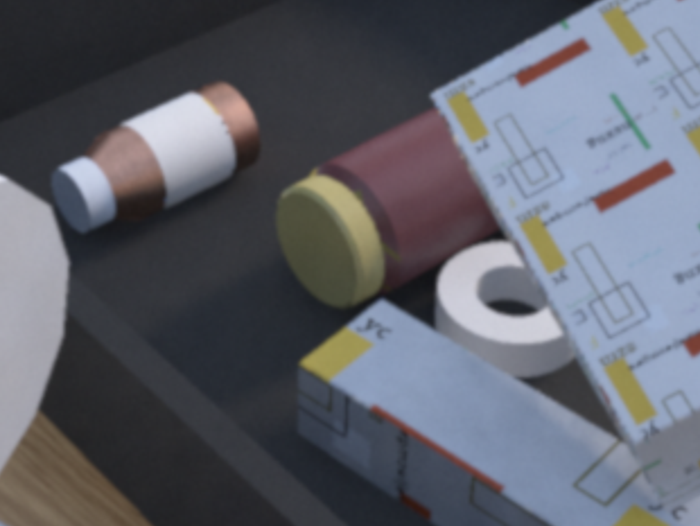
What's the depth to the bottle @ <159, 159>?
74.5 cm

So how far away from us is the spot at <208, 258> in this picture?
75.0 cm

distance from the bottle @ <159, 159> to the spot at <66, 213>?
4.9 cm

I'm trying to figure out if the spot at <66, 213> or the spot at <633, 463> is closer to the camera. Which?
the spot at <633, 463>

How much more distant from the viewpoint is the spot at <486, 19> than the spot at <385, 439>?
26.9 cm

